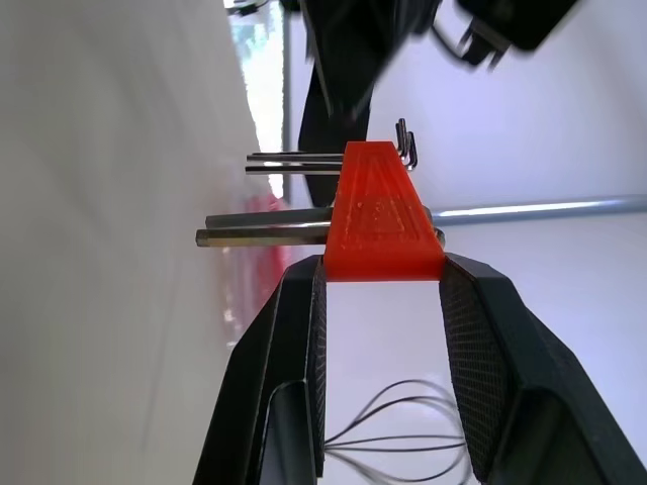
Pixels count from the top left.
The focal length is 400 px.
From the camera, how far is the spot at (454, 382)? Reply in plain English.

Relative to the camera, the spot at (454, 382) sits at a depth of 8.3 cm.

In this picture, how far from the camera is the spot at (252, 357)? Reply in plain English.

The z-distance from the camera to the spot at (252, 357) is 6.6 cm.

Compared with the spot at (309, 332), is the spot at (575, 203) farther from the camera? (Y/N)

Y.

Now find how far the spot at (575, 203) is from the spot at (405, 280). Reply in plain English.

The distance of the spot at (405, 280) from the spot at (575, 203) is about 95.7 cm.

What's the distance between the spot at (309, 332) and the spot at (505, 337)? Reply in plain English.

The distance of the spot at (309, 332) from the spot at (505, 337) is about 3.2 cm.

In three-dimensional space, how far apart are the spot at (482, 354) and the spot at (454, 382)? Reply in plain English.

The actual distance between the spot at (482, 354) and the spot at (454, 382) is close to 1.7 cm.

What depth does the camera see the spot at (505, 337) at? Reply in plain English.

From the lens, the spot at (505, 337) is about 6.4 cm away.

the depth at the spot at (405, 280)? Reply in plain English.

The distance from the camera to the spot at (405, 280) comes out to 9.3 cm.

